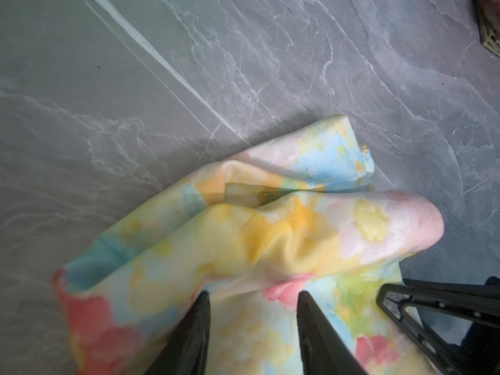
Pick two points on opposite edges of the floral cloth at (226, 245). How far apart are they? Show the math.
True size ≈ 18.1 cm
Opposite edges: (89, 246), (432, 244)
Size in the image = sqrt((432 - 89)^2 + (246 - 244)^2) = 343 px
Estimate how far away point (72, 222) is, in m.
0.09
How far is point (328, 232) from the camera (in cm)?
10.5
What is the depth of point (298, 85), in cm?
15.3
